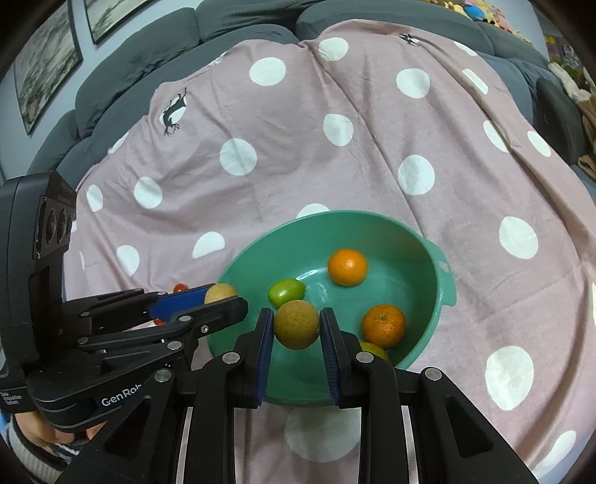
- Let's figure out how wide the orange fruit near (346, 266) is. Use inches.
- 2 in
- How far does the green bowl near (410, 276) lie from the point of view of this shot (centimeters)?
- 21 cm
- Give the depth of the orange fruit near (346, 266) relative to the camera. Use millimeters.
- 244 mm
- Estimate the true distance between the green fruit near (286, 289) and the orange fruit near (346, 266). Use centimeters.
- 7 cm
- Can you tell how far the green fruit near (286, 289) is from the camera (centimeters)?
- 26 cm
